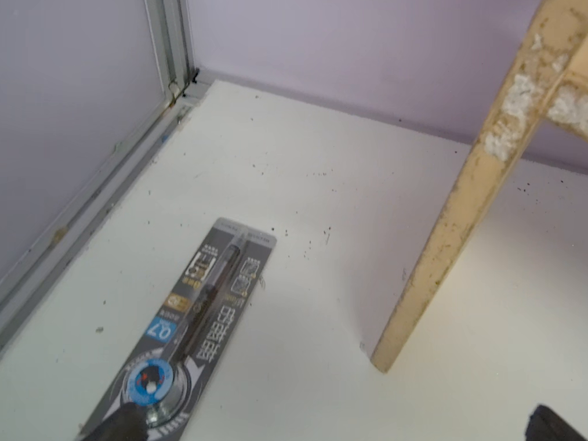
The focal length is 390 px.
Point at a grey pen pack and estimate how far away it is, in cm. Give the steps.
Location: (164, 373)
Edge pixels: (139, 338), (212, 374)
Apparent size = √((212 − 139)² + (374 − 338)²) = 81 px
Actual size ≈ 5.6 cm
Depth = focal length × actual size / apparent size = 390 × 5.6 / 81 = 27.0 cm
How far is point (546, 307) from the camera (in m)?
0.322
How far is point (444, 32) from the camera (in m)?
0.414
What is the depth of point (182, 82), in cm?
47.1
